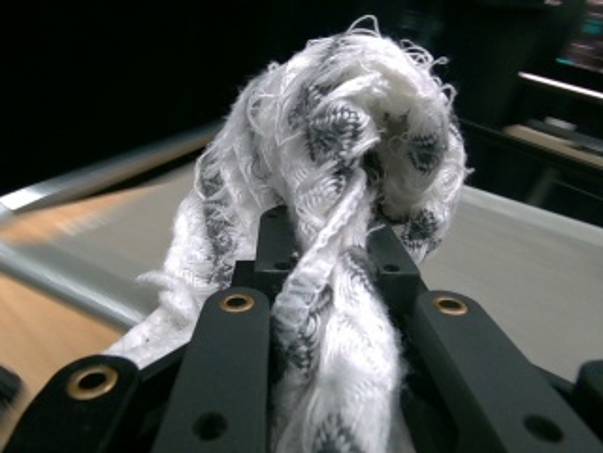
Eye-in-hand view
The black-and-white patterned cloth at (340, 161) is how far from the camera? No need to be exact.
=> 9 centimetres.
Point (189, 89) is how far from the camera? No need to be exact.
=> 138 centimetres.
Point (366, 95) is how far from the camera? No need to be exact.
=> 9 centimetres.
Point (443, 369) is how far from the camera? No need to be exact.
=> 6 centimetres.
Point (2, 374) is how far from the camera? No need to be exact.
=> 21 centimetres.
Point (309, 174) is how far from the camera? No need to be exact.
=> 9 centimetres.
